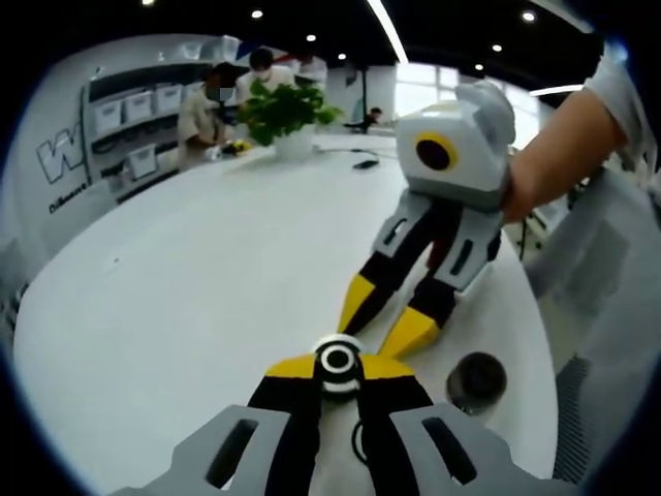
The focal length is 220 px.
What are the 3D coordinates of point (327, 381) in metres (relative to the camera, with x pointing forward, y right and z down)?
(0.111, -0.004, 0.073)

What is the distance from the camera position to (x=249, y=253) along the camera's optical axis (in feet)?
0.813

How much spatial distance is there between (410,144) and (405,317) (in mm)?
109

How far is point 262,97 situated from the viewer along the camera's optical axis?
587 mm

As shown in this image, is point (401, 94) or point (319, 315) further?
point (401, 94)

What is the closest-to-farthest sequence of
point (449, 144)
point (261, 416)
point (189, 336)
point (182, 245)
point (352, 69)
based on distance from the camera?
1. point (261, 416)
2. point (449, 144)
3. point (189, 336)
4. point (182, 245)
5. point (352, 69)

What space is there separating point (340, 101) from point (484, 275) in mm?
4540

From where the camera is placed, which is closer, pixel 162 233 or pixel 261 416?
pixel 261 416

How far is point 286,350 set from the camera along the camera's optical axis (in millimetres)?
146

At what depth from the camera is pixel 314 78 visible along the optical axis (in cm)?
301.2

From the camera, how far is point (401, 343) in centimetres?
11.9

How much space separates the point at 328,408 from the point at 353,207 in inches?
11.61

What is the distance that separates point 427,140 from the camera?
11.2 centimetres

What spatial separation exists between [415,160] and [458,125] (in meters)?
0.041

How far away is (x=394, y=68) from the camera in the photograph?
311.7 cm

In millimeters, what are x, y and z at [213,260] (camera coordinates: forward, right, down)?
(236, -147, 8)

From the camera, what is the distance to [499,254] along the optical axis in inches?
9.39

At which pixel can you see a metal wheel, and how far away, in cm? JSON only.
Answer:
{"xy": [338, 360], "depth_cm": 12.4}
